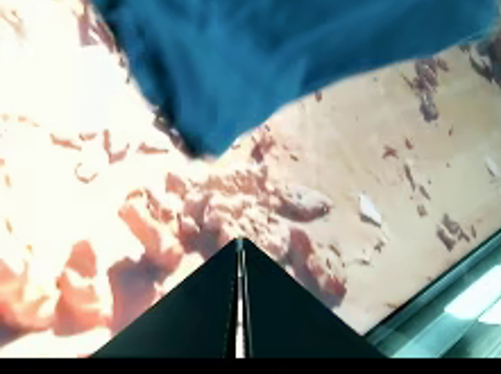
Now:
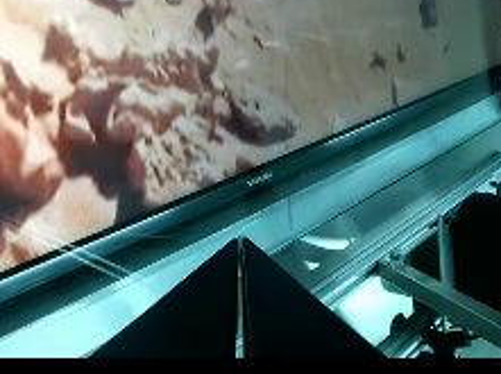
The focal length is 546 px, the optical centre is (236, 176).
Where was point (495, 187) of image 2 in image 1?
out of view
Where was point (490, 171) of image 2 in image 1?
out of view
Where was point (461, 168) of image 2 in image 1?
out of view
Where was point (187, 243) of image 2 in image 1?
out of view
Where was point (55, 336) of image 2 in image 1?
out of view
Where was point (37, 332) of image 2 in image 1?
out of view
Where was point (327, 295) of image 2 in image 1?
out of view
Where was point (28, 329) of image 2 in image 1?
out of view
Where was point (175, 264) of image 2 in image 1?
out of view
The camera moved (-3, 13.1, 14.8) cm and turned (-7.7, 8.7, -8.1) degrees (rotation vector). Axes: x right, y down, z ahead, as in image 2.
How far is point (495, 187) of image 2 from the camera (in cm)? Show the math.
In image 1: out of view, so can't triangulate
Depth ≈ 69.8 cm
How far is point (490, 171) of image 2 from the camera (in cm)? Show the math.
In image 1: out of view, so can't triangulate
Depth ≈ 70.2 cm
